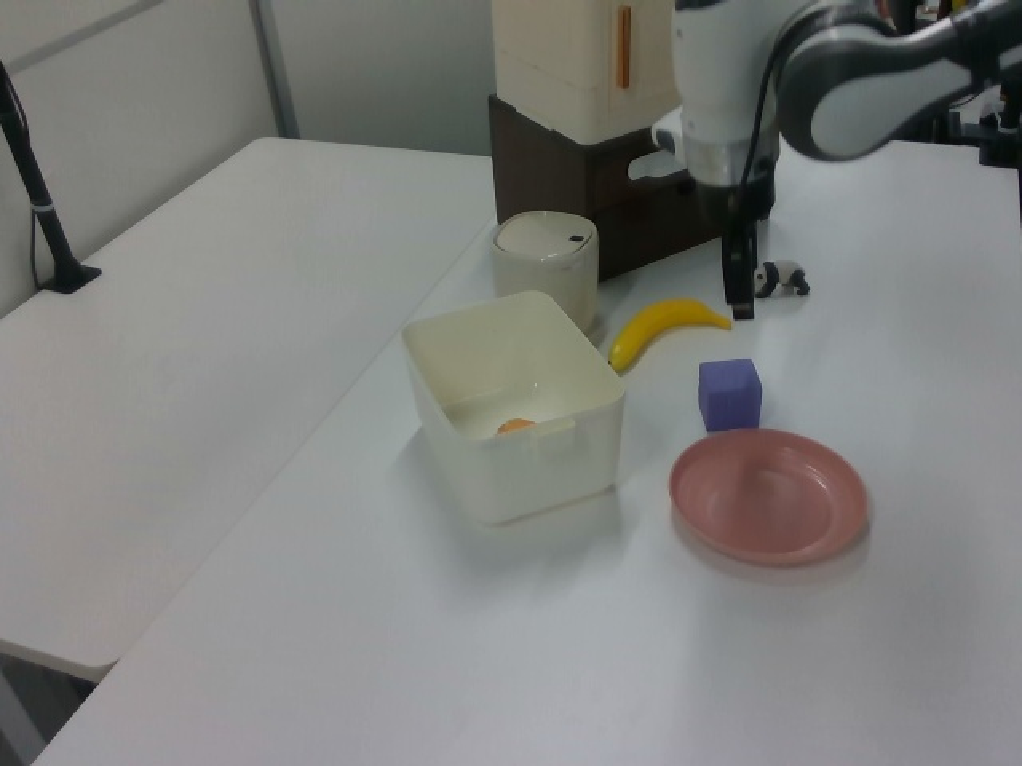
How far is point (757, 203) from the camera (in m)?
0.933
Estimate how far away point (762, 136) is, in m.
0.877
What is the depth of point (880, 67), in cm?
74.0
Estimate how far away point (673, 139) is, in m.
0.940
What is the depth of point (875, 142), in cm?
77.6
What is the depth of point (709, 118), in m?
0.866
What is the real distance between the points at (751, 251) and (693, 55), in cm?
22.8
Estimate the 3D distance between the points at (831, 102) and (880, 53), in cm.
5.0
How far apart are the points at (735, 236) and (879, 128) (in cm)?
21.4
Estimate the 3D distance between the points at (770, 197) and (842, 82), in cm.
20.5
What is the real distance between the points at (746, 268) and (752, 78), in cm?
18.7
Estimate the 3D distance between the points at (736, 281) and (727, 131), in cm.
15.5
